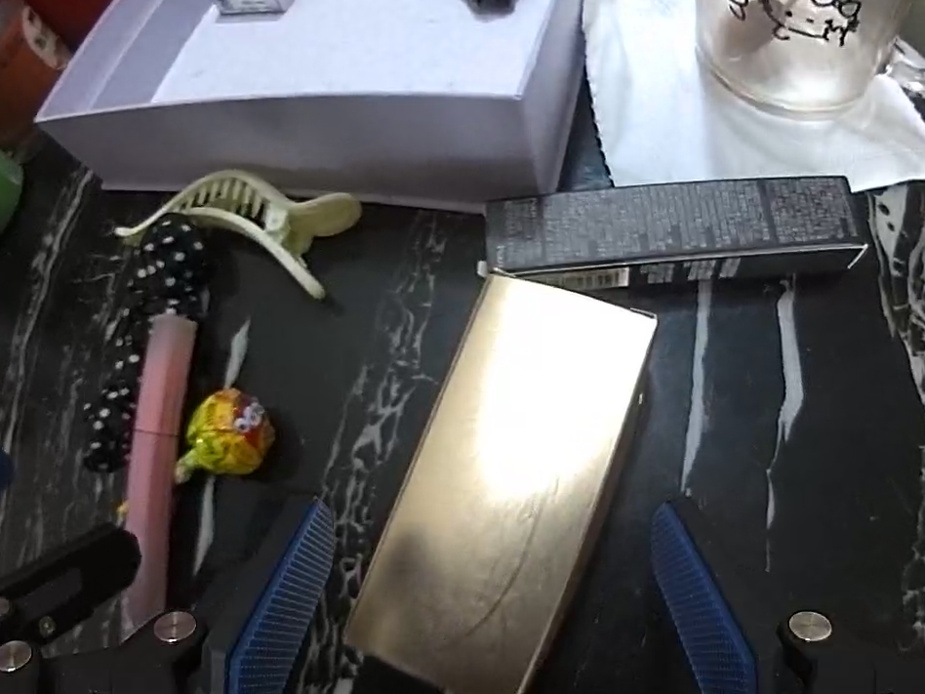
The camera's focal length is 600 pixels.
will need to grip the shiny gold rectangle, how wide is it -> 1.7 inches
Given the lilac gift box and the shiny gold rectangle, return the one closer to the camera. -> the shiny gold rectangle
